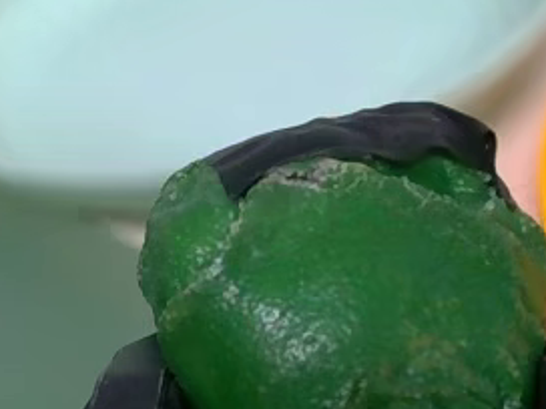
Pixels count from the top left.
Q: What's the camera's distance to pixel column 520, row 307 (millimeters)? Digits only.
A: 75
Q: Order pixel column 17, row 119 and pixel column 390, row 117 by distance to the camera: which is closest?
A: pixel column 390, row 117
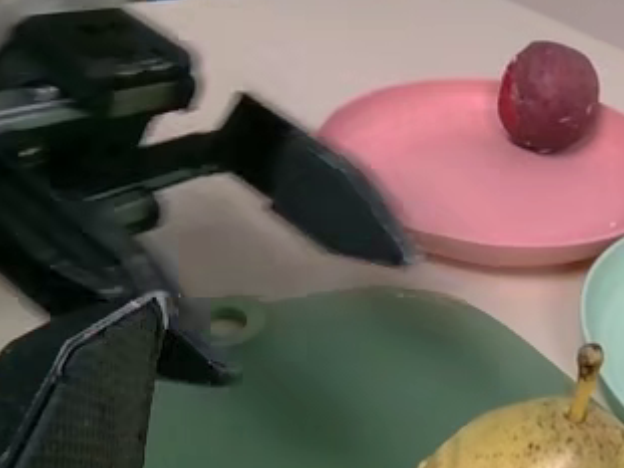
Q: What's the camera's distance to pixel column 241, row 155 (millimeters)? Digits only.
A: 239
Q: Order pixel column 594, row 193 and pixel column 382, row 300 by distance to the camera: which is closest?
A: pixel column 382, row 300
